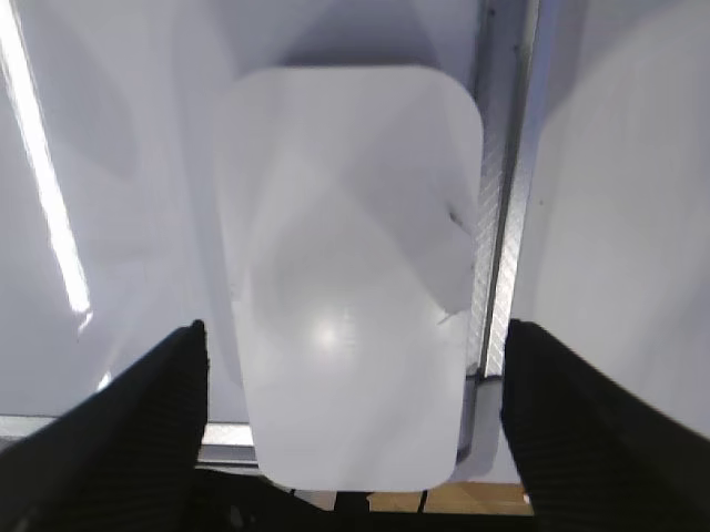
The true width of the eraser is 5.9 cm.
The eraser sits 13.4 cm from the camera.
